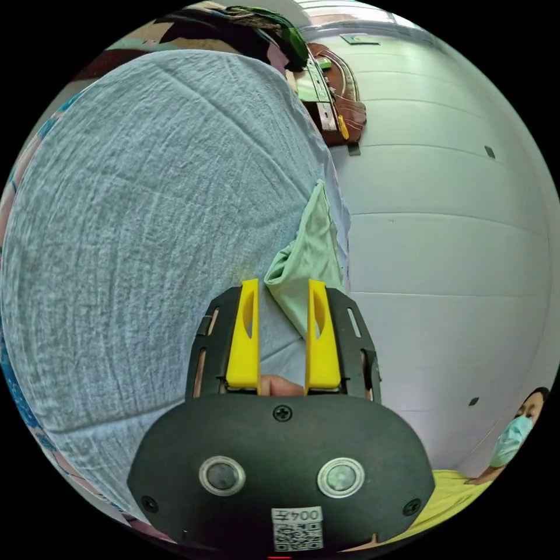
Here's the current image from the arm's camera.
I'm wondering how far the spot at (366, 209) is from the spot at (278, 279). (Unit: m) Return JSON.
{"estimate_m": 1.201}
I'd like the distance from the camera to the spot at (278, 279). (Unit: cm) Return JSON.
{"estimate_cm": 19.8}
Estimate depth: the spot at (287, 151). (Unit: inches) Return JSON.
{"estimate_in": 9.7}
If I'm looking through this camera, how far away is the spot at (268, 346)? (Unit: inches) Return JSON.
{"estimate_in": 8.6}
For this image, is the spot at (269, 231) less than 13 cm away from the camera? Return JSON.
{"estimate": false}
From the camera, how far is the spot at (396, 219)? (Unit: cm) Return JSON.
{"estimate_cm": 96.5}
